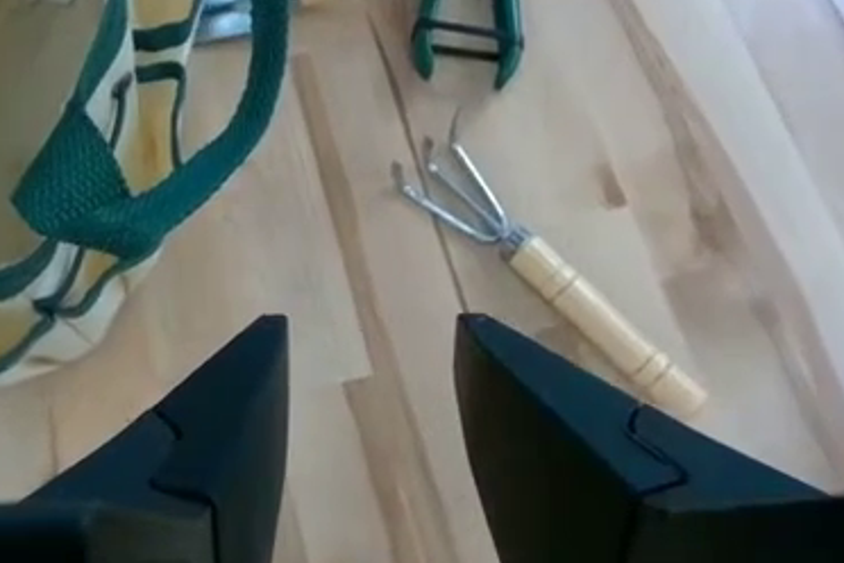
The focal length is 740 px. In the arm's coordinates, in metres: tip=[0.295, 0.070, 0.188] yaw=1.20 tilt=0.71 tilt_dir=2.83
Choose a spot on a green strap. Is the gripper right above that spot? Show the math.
Green strap: at (76, 200)
Going straight down, the gripper lands at: (370, 444)
Error right in the image ≈ -0.067 m
Error up in the image ≈ 0.043 m
Image right, in the arm's axes = (cos(yaw), sin(yaw)) = (cos(1.20), sin(1.20)) = (0.362, 0.932)
Image up, in the arm's axes = (-sin(yaw), cos(yaw)) = (-0.932, 0.362)
Move = error right × image right + error up × image up = -0.067 × (0.362, 0.932) + 0.043 × (-0.932, 0.362) = (-0.064, -0.047) m
New position = tip + move = (0.295, 0.070) + (-0.064, -0.047) = (0.231, 0.023) m
Length of the move = √((-0.064)² + (-0.047)²) = 0.079 m
Lined up (within 0.02 m)? 0.079 ≥ 0.02, so no
